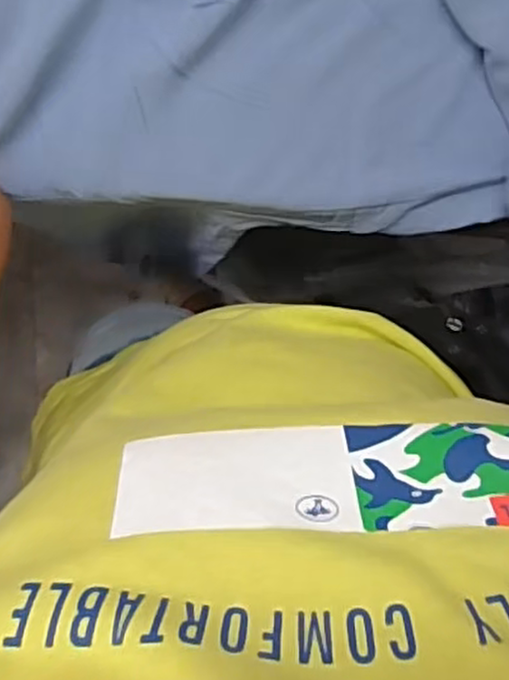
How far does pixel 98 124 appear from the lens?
453 millimetres

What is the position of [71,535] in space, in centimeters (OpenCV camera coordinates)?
(-5.2, 5.4, 21.2)

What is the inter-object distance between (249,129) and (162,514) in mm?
327

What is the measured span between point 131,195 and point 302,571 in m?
0.329

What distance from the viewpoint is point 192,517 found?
21.8cm

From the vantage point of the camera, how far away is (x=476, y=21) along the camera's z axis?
0.445m

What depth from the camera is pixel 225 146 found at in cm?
47.7

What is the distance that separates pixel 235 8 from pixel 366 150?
0.134 m

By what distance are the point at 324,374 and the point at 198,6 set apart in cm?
26.8

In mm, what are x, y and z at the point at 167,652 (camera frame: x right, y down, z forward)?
(-21, 74, 185)

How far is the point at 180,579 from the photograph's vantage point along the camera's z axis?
8.04 inches

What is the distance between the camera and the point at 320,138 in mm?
475

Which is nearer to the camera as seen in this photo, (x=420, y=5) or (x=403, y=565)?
(x=403, y=565)

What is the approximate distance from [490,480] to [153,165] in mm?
324

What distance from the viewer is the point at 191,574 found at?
206mm

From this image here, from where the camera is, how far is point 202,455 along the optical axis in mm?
237

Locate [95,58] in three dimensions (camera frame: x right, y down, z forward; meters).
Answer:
(-0.106, -0.188, 0.442)

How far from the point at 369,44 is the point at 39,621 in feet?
1.338

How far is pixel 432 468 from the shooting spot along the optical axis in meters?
0.241

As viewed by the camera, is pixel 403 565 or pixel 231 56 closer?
pixel 403 565
